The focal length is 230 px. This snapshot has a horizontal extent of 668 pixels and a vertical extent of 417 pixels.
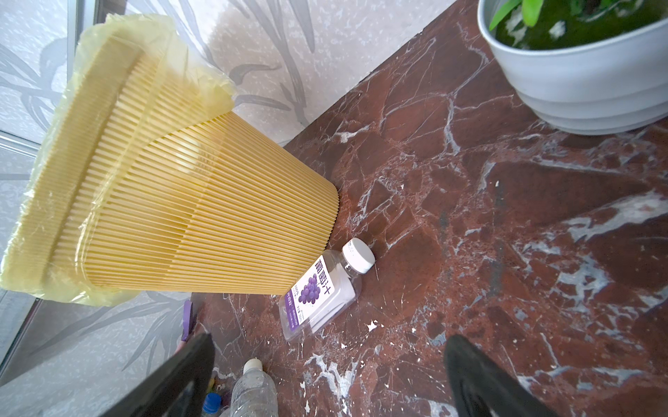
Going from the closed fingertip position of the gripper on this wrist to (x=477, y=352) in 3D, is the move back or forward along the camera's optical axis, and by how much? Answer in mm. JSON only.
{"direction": "back", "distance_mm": 17}

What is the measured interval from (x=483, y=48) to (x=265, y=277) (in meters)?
0.39

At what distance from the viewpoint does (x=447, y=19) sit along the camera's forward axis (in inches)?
13.21

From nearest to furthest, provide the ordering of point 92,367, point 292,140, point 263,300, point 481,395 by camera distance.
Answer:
point 481,395
point 263,300
point 292,140
point 92,367

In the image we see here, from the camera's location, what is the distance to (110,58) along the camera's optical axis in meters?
0.18

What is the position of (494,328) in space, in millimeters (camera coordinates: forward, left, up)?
(197, -142, -93)

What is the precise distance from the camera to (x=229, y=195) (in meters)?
0.26

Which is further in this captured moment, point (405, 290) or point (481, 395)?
point (405, 290)

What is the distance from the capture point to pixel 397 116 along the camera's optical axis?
349 millimetres

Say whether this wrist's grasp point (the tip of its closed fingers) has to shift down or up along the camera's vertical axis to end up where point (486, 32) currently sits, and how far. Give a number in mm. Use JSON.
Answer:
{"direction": "up", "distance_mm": 162}

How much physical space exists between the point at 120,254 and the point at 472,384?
271mm

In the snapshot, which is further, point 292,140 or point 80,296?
point 292,140

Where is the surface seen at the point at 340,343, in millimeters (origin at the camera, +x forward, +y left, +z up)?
(303, -19, -161)

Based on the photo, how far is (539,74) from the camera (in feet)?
0.47

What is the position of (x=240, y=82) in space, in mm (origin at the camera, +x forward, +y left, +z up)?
(487, 177, 249)

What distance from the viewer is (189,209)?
23.6 cm

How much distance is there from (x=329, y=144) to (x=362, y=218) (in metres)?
0.18

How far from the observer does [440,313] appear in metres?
0.23

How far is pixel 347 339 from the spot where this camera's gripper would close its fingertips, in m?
0.23

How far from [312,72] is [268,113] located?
0.15m

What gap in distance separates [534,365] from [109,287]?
14.77 inches

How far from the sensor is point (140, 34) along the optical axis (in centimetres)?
21.7

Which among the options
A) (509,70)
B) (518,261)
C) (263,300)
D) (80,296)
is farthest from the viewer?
(263,300)

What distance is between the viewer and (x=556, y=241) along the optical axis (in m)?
0.19

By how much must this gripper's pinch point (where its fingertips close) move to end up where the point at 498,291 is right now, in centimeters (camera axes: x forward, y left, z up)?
(10.8, -15.1, -1.5)

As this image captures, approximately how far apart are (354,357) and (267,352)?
188 mm

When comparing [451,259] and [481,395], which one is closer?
[481,395]
